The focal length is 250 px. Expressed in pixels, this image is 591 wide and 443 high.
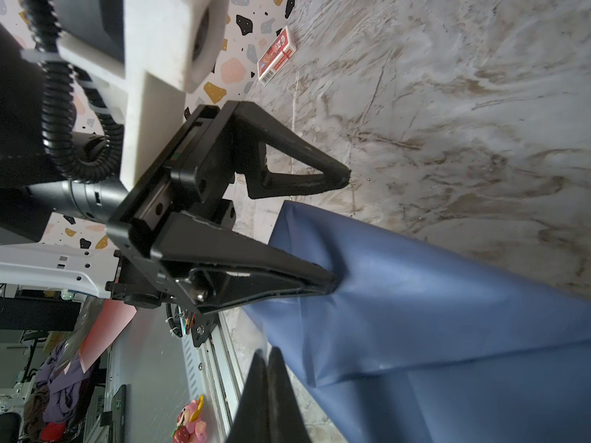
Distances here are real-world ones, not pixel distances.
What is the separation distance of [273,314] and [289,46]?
0.471 metres

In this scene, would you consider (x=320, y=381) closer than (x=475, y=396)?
No

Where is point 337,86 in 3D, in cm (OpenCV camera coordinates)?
(5.7, -17.9, 35.8)

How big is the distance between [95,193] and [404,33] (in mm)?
353

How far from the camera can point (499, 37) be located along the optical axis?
235 millimetres

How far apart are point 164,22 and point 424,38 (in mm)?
310

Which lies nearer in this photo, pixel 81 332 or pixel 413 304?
pixel 413 304

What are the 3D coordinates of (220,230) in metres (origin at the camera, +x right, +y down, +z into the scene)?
(-0.033, 0.004, 0.106)

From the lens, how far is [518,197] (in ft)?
0.645

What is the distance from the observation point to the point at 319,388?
0.106 meters

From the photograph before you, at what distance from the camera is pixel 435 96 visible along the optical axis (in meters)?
0.258

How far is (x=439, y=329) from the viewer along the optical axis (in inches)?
3.41

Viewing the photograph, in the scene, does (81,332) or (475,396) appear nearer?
(475,396)

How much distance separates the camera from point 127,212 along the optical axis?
103 mm

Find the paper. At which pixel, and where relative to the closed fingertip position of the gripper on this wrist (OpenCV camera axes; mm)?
(455, 306), offset (62, -24, -9)

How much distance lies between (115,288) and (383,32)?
0.484m

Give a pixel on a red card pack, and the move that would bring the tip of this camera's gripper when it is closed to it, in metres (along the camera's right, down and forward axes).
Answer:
(277, 57), offset (-0.025, -0.340, 0.372)

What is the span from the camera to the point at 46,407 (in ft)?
2.625

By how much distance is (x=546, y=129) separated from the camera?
19.7 centimetres
